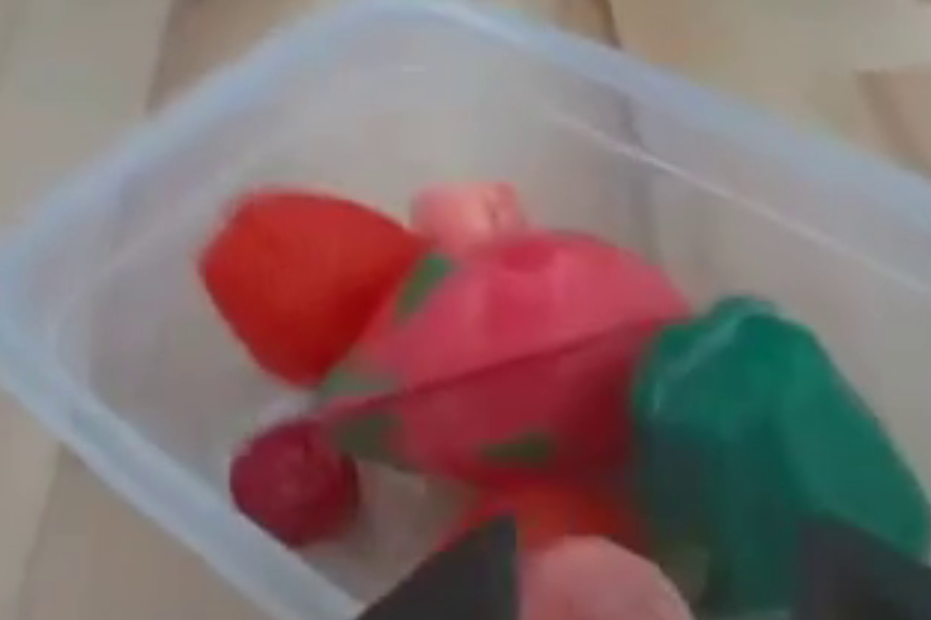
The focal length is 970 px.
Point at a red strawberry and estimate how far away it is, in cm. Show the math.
Pixel: (293, 475)
Edge pixels: (252, 439), (342, 530)
Size in the image = √((342 - 252)² + (530 - 439)²) = 128 px
Actual size ≈ 2.4 cm
Distance from the camera = focal length · actual size / size in the image = 970 · 2.4 / 128 = 18.2 cm
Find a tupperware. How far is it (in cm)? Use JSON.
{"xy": [419, 90], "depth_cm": 27.3}
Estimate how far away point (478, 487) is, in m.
0.17
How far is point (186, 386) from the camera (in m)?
0.22
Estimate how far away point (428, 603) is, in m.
0.08
